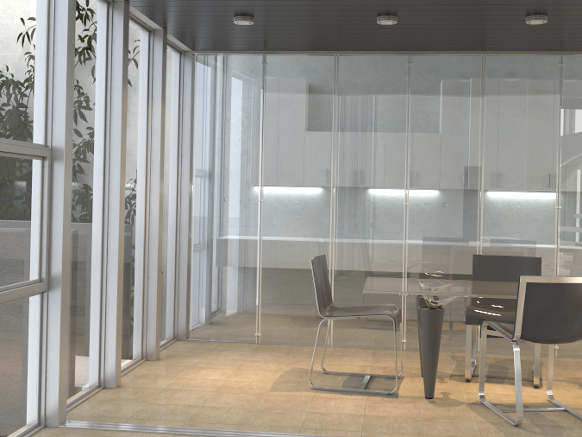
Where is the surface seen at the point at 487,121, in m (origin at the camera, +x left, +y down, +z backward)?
(-1.77, -0.87, -6.83)

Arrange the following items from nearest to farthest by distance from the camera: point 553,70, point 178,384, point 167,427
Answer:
point 167,427, point 178,384, point 553,70

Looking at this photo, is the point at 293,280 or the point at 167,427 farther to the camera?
the point at 293,280

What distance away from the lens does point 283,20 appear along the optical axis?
5746 mm

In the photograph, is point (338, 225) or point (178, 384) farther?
point (338, 225)

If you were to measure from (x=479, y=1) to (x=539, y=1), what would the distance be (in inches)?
15.3

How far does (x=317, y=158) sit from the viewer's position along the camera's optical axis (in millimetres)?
7029

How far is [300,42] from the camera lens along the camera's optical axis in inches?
259

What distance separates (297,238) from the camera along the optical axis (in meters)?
7.06

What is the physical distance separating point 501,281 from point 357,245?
150 centimetres

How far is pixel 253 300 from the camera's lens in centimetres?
710

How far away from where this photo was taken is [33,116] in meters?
4.29

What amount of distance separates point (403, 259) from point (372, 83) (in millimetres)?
1623

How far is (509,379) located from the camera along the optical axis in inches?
232

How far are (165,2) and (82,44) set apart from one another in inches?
28.2

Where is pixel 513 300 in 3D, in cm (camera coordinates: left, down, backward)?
(-181, 67, -619)

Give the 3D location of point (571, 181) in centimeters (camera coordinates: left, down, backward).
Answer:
(-248, -32, -670)

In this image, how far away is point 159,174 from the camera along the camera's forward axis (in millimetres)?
6258

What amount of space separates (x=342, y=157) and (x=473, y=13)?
6.69ft

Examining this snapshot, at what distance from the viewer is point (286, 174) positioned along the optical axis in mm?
7043

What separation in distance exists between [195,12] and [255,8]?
0.49 meters

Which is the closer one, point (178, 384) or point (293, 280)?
point (178, 384)

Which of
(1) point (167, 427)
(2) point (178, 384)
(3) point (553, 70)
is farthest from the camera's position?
(3) point (553, 70)
